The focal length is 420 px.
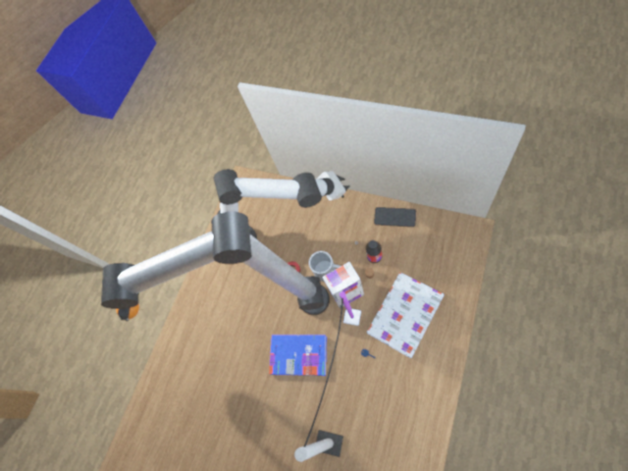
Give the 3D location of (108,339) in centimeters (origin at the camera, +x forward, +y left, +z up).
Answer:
(241.1, 116.8, -58.8)

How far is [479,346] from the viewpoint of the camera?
2051mm

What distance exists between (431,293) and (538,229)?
1153mm

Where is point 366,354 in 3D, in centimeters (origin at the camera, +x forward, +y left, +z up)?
(138.9, -17.2, -39.0)

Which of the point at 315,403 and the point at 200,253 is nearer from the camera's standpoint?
the point at 200,253

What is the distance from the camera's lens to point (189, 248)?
94.3 centimetres

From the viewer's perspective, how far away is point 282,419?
1361mm

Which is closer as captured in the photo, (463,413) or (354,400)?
(354,400)

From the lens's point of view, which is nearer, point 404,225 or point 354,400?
point 354,400

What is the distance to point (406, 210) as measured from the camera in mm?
1556

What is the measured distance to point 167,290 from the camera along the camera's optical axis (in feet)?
8.08

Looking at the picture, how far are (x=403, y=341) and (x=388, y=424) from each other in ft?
0.83

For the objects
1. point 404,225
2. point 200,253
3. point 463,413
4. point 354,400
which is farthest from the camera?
point 463,413

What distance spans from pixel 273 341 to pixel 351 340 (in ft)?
0.87

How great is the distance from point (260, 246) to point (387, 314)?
0.59 meters

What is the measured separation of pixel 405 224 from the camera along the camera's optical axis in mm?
1536

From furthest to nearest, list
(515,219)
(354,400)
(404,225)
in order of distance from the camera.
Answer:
(515,219), (404,225), (354,400)

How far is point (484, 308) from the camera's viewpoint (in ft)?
6.94

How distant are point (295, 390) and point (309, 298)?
1.011 feet

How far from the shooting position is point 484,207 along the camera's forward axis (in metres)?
1.91

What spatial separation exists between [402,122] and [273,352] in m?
0.94

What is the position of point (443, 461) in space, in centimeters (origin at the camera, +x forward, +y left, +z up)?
(123.8, -37.7, -66.0)

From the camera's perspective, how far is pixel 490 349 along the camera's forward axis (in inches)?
80.22
